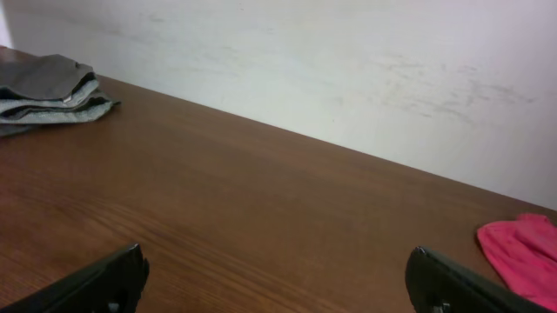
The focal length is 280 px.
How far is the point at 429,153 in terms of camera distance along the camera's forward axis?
0.58 meters

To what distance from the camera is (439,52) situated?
50.3 cm

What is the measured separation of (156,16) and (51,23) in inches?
13.45

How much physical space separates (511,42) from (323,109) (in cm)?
33.6

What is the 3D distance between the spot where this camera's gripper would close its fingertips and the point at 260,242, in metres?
0.25

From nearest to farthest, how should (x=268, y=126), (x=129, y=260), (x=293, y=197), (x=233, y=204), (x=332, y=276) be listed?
(x=129, y=260) → (x=332, y=276) → (x=233, y=204) → (x=293, y=197) → (x=268, y=126)

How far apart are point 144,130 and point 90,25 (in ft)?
1.32

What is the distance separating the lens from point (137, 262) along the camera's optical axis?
0.09 meters

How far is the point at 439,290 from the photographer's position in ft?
0.26

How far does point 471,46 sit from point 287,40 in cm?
33.1

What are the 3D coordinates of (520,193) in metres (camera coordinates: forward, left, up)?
(0.556, -0.487, -0.075)

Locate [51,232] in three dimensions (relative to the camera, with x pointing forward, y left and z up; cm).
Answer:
(29.7, 23.8, -8.2)

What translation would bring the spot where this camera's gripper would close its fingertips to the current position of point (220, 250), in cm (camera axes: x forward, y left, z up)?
(22.1, 6.2, -7.2)

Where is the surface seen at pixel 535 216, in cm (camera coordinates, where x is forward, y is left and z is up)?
(44.7, -41.5, -9.7)

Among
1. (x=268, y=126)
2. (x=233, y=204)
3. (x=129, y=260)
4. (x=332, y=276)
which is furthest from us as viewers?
(x=268, y=126)

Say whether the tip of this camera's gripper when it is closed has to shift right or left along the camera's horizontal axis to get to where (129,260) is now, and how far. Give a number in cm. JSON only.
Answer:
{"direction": "left", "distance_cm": 4.4}

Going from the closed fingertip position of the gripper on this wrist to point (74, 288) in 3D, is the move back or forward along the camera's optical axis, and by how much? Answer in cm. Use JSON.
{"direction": "back", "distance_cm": 3.1}

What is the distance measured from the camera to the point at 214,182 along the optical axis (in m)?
0.43

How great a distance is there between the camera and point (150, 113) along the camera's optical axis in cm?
60.4

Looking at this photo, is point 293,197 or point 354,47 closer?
point 293,197

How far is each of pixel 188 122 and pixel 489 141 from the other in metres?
0.60

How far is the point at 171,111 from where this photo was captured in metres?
0.63

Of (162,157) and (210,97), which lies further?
(210,97)

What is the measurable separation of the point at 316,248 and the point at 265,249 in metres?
0.06

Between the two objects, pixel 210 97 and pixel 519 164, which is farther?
pixel 210 97

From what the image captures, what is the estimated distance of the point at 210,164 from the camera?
1.540 feet

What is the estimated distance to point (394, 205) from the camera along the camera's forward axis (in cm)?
46.1
